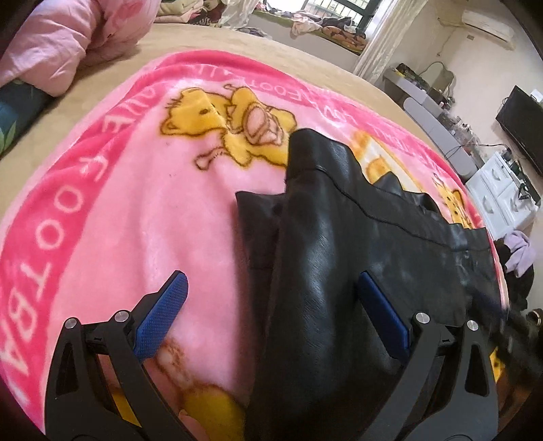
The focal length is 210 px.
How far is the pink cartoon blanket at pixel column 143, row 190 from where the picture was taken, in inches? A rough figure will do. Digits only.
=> 6
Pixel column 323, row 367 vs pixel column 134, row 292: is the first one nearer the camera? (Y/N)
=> Y
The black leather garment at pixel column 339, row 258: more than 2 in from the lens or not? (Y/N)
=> Y
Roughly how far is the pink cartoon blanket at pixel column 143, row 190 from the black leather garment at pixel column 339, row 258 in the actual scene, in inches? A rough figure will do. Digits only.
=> 6
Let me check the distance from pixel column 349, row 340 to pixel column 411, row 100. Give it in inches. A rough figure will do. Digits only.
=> 98
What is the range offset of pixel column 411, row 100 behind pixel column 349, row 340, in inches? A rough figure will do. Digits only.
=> 60
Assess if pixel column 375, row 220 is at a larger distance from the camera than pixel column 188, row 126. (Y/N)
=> N
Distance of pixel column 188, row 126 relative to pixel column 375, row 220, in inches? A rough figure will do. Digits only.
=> 9
